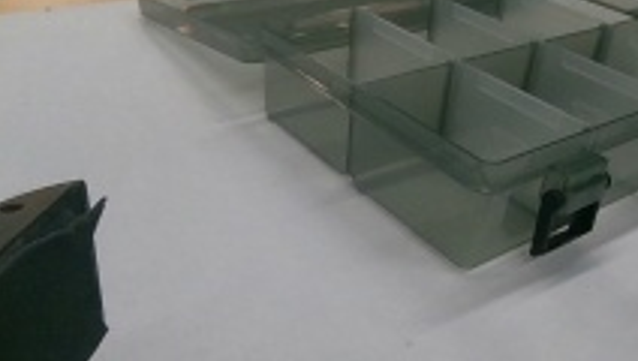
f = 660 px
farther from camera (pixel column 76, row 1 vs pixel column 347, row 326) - pixel column 76, row 1
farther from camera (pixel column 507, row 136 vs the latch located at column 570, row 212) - pixel column 507, row 136
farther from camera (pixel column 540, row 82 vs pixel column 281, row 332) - pixel column 540, row 82
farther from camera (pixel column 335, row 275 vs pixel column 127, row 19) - pixel column 127, row 19
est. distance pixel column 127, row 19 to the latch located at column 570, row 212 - 282 mm
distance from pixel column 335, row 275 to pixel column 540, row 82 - 133 mm
